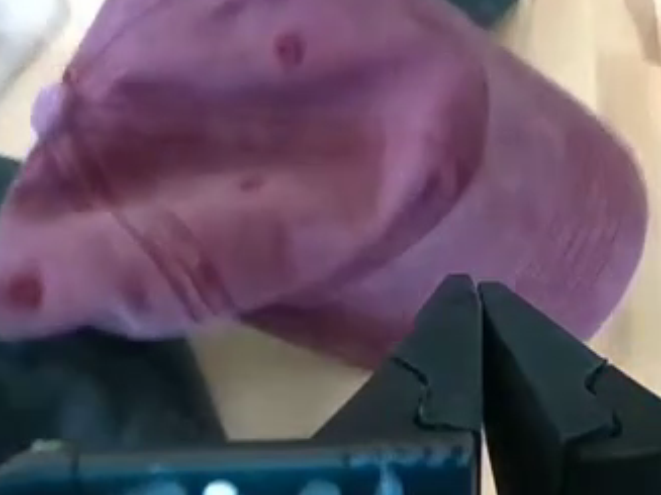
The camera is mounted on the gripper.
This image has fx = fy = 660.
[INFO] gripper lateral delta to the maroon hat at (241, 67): left by 2.6 in
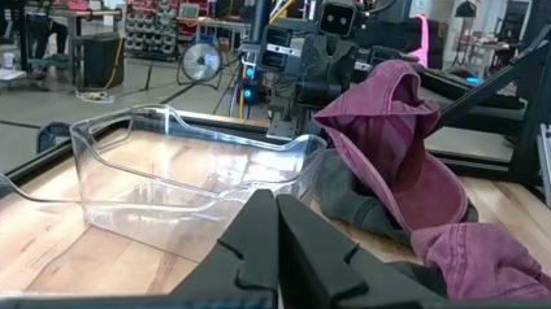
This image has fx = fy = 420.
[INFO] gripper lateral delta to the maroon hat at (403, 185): right by 6.8 in
